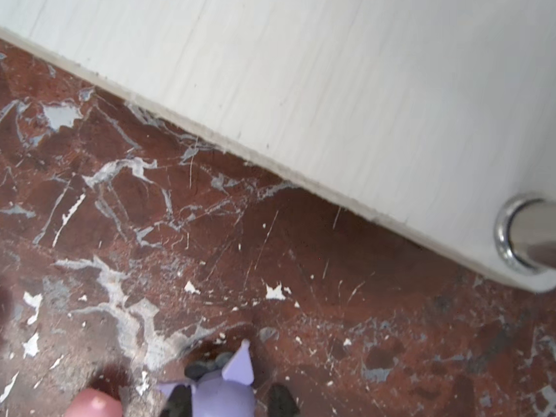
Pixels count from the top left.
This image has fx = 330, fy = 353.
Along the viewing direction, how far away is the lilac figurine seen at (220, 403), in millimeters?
approximately 162 mm

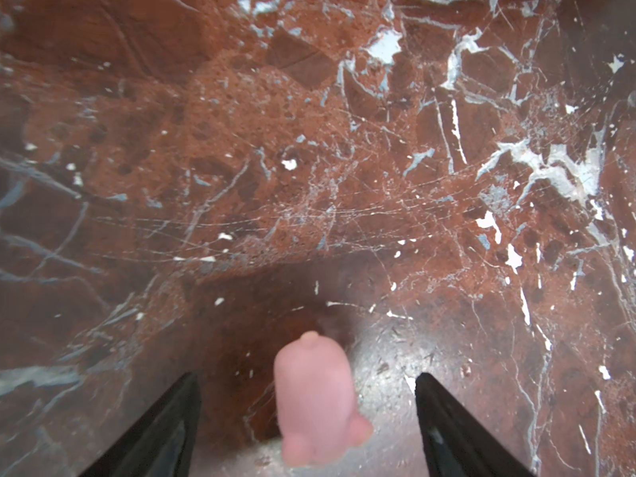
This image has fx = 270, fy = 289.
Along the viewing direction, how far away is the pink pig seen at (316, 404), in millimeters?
approximately 95 mm

